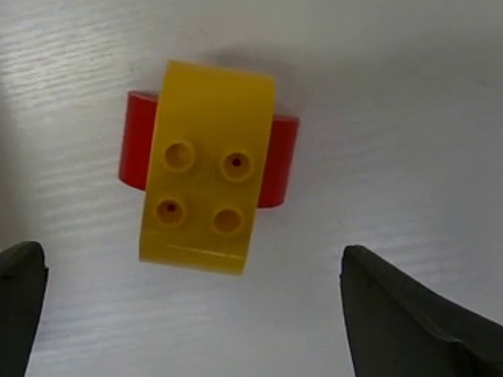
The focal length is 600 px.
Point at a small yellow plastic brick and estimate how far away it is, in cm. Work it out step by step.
Location: (211, 132)
Endpoints: (191, 266), (221, 69)
Span in pixels = sqrt((221 - 191)^2 + (266 - 69)^2) = 199 px
Real span: about 5.8 cm
Depth = focal length * real span / span in pixels = 600 * 5.8 / 199 = 17.5 cm
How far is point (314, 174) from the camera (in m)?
0.224
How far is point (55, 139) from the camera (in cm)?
22.1
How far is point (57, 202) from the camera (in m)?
0.227
